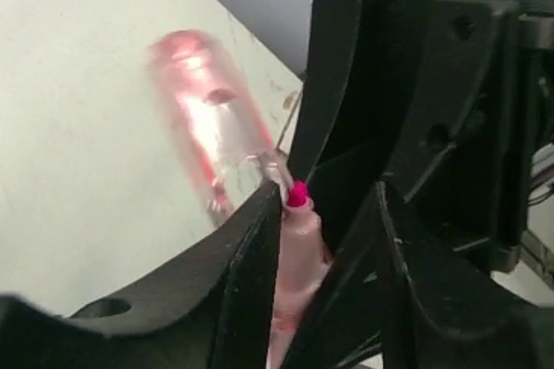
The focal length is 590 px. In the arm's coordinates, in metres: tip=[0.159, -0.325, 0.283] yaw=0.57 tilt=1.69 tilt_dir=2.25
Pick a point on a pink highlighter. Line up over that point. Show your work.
Pink highlighter: pixel (295, 250)
Going straight down, the gripper lands: below the picture
Gap right in the picture ≈ 0.006 m
Gap up in the picture ≈ 0.004 m
Picture right, in the arm's axes = (cos(yaw), sin(yaw)) = (cos(0.57), sin(0.57)) = (0.842, 0.540)
Picture up, in the arm's axes = (-sin(yaw), cos(yaw)) = (-0.540, 0.842)
Move = gap right × picture right + gap up × picture up = 0.006 × (0.842, 0.540) + 0.004 × (-0.540, 0.842) = (0.003, 0.007) m
Target = tip + move = (0.159, -0.325) + (0.003, 0.007) = (0.162, -0.318) m
Distance to move = √(0.003² + 0.007²) = 0.008 m
Lined up before the move (within 0.02 m)? 0.008 < 0.02, so yes
